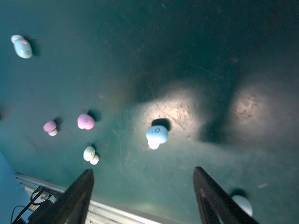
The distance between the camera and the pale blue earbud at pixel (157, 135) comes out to 11.9cm.
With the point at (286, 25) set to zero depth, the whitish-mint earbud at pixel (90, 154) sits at 10.9cm.
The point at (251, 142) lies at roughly 10.6cm from the camera.
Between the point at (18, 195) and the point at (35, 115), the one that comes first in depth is the point at (35, 115).
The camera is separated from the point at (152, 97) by 11.8cm.
